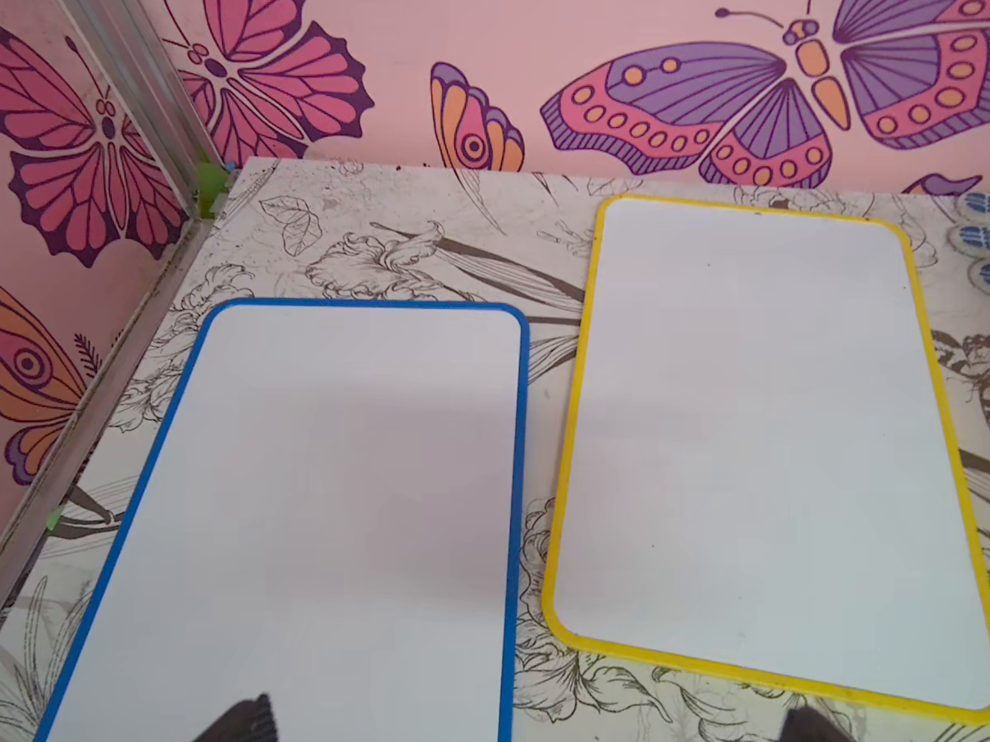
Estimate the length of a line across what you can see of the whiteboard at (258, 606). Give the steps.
True size: about 21.1 cm
Endpoints: (93, 598), (513, 619)
Size in the image = sqrt((513 - 93)^2 + (619 - 598)^2) = 421 px
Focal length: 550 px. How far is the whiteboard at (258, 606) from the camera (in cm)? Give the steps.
Depth = focal length * true size / size in the image = 550 * 21.1 / 421 = 27.6 cm
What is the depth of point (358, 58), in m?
0.393
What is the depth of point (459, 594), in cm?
27.5
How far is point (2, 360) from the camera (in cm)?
33.8
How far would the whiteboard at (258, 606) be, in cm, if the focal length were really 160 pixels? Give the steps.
Depth = focal length * true size / size in the image = 160 * 21.1 / 421 = 8.0 cm
